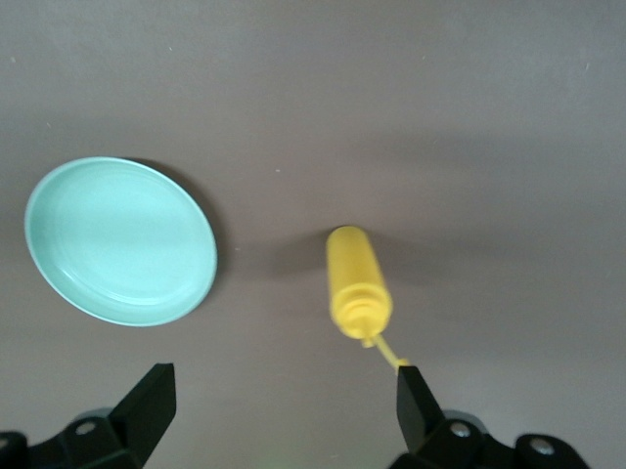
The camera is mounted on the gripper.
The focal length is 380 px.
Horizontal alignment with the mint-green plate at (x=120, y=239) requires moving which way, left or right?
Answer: Left
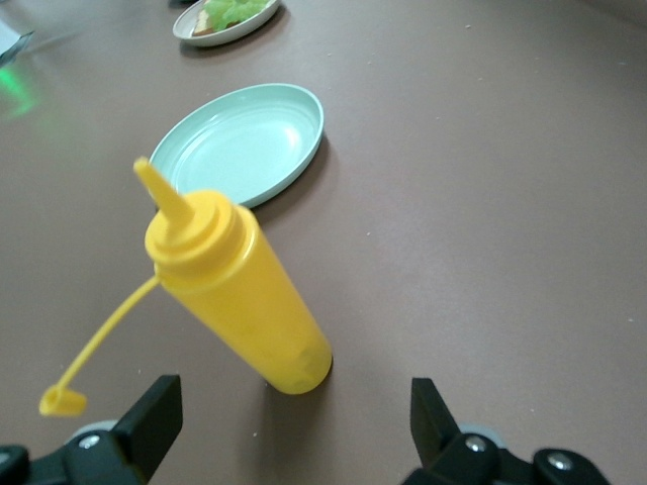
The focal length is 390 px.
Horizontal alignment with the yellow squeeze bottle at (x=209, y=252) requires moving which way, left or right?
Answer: Left
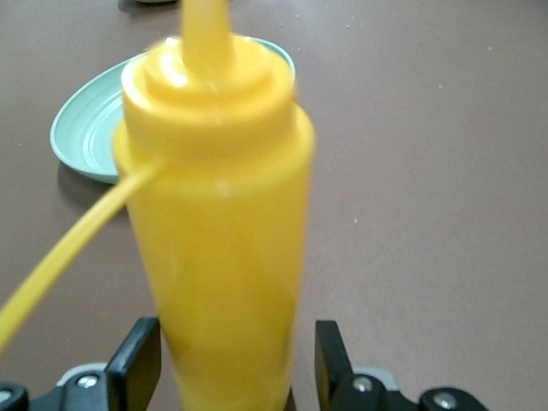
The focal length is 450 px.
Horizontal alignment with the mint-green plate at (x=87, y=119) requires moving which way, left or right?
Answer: Left
